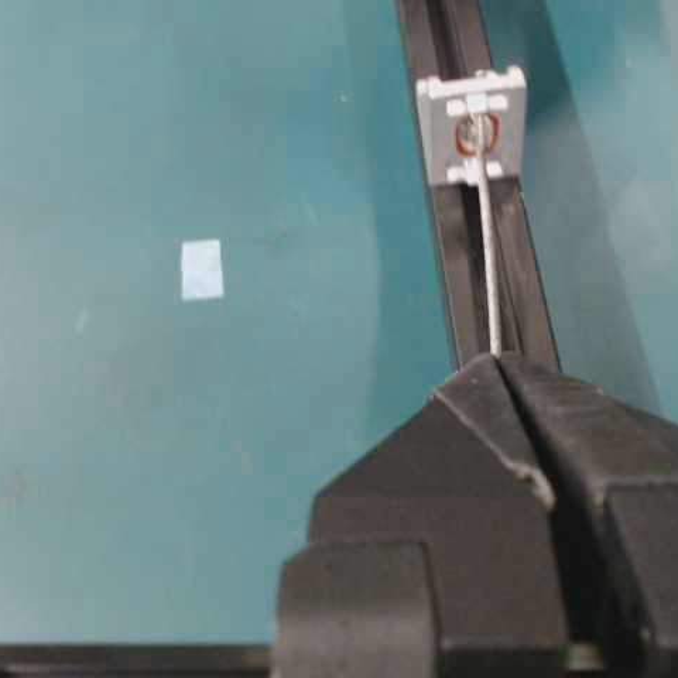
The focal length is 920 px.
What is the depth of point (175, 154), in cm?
25.9
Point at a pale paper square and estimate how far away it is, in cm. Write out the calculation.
Location: (201, 269)
Edge pixels: (181, 270), (222, 270)
Apparent size = 222 - 181 = 41 px
Actual size ≈ 1.1 cm
Depth = focal length * actual size / apparent size = 920 * 1.1 / 41 = 24.7 cm
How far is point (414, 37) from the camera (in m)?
0.22
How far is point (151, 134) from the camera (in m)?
0.26
